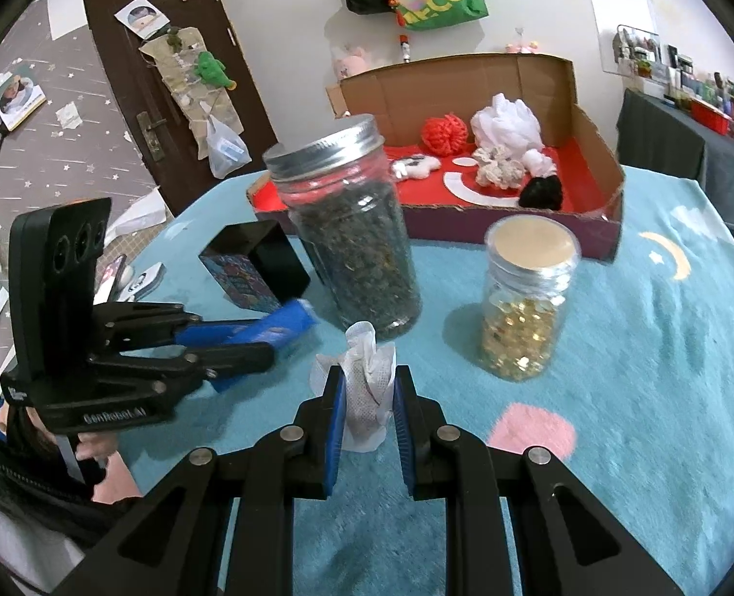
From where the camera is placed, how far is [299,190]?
0.123 m

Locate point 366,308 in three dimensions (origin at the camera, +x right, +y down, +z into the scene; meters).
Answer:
(0.000, 0.006, 0.172)

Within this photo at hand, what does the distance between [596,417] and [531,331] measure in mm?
65

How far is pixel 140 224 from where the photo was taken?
974 millimetres

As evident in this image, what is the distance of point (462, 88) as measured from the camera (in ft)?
1.093

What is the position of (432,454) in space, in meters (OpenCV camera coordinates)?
(0.018, 0.043, 0.073)

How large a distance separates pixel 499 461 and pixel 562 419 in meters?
0.084

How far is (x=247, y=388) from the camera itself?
19.3cm

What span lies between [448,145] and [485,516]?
40.7 cm

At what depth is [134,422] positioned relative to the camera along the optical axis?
94mm

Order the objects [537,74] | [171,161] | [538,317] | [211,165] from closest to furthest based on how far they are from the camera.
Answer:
[538,317], [537,74], [171,161], [211,165]

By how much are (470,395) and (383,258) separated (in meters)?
0.086

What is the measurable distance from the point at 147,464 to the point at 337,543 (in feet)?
0.542

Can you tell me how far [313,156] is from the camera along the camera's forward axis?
0.363 feet

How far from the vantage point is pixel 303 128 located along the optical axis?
4.916 ft

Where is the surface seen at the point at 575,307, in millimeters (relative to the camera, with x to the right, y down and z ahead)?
(137, 6, 162)

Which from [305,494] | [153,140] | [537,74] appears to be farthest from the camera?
[153,140]

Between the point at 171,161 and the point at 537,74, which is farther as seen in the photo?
the point at 171,161

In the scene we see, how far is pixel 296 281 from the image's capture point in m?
0.240

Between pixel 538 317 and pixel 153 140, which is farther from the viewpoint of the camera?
pixel 153 140

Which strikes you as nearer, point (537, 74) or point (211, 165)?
point (537, 74)

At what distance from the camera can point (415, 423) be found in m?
0.083

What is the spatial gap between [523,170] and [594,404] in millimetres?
222
